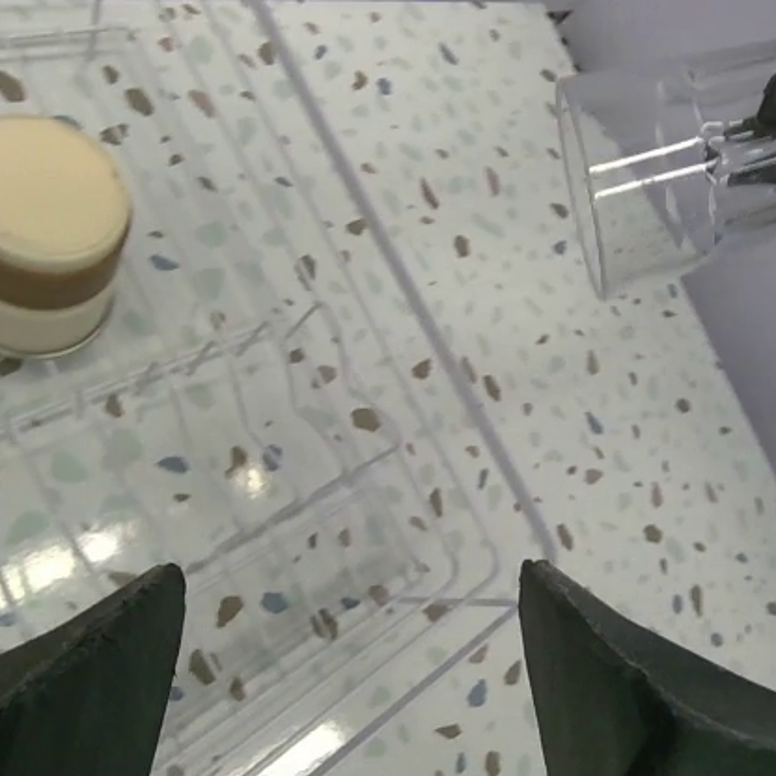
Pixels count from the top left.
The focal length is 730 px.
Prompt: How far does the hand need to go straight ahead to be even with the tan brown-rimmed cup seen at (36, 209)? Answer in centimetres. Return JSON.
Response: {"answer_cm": 16.8}

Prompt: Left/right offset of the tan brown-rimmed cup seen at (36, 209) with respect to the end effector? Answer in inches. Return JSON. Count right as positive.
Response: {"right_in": -4.9}

